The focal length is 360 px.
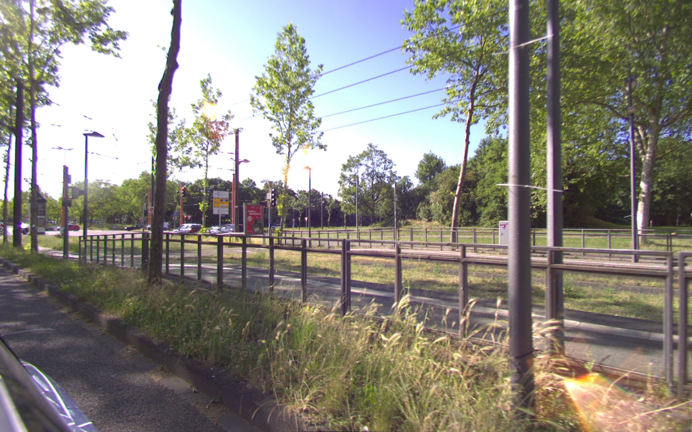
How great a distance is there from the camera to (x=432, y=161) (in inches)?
2417

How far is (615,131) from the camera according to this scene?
27215 millimetres

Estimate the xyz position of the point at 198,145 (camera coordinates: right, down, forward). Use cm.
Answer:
(-1172, -555, 2963)

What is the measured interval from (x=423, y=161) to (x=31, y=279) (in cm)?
5861

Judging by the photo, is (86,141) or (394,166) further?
(394,166)

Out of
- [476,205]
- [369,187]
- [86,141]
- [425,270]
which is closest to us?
[425,270]

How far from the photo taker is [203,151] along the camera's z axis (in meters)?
29.9

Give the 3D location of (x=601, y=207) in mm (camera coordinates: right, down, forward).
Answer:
(26643, -683, 36718)

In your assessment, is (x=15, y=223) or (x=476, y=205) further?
(x=476, y=205)

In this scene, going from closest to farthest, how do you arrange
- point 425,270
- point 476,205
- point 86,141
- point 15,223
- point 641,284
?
point 641,284 < point 425,270 < point 86,141 < point 15,223 < point 476,205

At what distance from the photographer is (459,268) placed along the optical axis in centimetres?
1139

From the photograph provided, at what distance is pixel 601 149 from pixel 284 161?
23.3 meters

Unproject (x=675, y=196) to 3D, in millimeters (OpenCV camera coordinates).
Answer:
(44742, -2323, 48015)

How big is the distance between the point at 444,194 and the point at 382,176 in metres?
11.3

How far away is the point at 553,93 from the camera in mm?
2911

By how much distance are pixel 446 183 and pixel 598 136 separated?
15852 mm

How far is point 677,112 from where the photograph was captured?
19969 mm

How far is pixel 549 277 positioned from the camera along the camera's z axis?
366 inches

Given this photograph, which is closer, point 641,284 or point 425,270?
point 641,284

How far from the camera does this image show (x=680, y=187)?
48168mm

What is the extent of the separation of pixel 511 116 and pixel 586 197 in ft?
133

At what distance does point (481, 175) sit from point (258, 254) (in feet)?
104

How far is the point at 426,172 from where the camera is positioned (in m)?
61.0
